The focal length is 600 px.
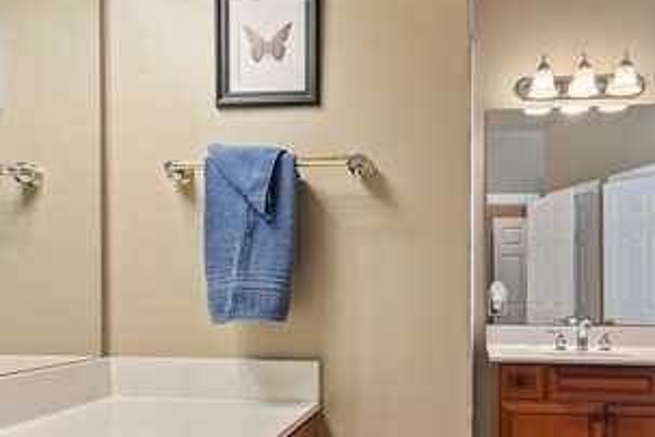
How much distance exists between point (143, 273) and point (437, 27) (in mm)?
971

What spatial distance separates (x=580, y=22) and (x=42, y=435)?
2.86 metres

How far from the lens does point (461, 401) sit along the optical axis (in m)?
1.40

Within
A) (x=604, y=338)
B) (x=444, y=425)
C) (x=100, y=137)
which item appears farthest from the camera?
(x=604, y=338)

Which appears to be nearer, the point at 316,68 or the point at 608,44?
the point at 316,68

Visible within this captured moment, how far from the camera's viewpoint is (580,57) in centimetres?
294

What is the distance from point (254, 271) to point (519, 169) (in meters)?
1.92

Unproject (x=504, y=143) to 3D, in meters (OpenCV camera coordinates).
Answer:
(0.89, -0.36, 2.97)

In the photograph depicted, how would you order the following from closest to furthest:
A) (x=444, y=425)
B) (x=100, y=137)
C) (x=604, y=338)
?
(x=444, y=425)
(x=100, y=137)
(x=604, y=338)

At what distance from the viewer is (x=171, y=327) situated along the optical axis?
5.21 ft

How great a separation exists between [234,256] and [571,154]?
6.78 ft

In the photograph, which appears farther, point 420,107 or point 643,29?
point 643,29

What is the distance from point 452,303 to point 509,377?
110 centimetres

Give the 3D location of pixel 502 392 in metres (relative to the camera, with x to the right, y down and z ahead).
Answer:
(0.73, 0.73, 2.35)

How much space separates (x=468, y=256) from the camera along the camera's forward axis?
146 centimetres

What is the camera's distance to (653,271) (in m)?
2.69

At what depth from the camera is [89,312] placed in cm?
159

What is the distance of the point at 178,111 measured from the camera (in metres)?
1.66

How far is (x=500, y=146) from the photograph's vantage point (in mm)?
2977

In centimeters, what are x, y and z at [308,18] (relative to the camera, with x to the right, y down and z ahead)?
(-4, -48, 160)

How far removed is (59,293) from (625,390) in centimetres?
204

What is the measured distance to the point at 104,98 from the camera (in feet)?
5.59

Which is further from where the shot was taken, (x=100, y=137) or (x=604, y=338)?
(x=604, y=338)
